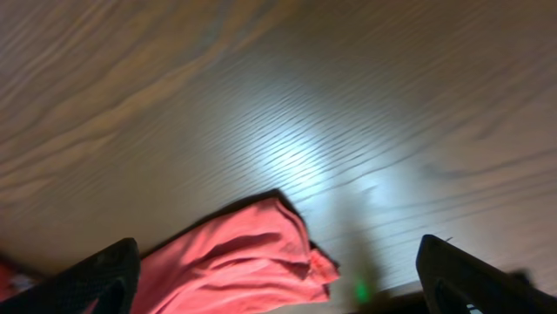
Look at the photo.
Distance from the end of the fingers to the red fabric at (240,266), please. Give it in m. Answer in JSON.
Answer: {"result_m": 0.271}
